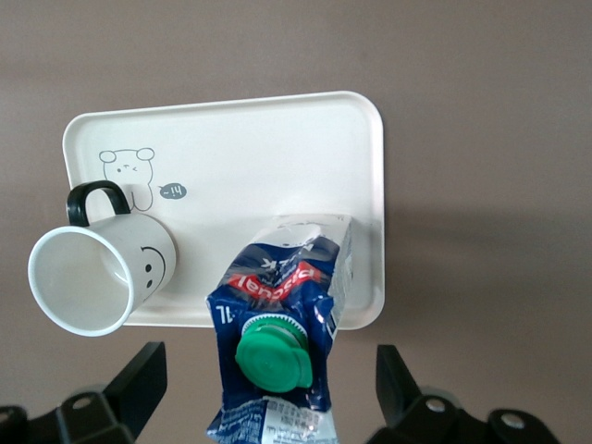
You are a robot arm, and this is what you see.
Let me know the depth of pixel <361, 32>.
Roughly 29.9 centimetres.
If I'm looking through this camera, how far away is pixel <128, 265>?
28.2 centimetres or so.
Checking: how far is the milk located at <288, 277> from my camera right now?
The camera is 18.5 centimetres from the milk located at <288, 277>.
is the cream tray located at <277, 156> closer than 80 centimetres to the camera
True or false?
true
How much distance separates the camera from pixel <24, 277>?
Approximately 40.3 centimetres.
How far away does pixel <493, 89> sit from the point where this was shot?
Its depth is about 29.3 centimetres.
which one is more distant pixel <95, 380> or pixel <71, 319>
Pixel <95, 380> is more distant.
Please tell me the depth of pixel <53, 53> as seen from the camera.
Maybe 34.2 centimetres.
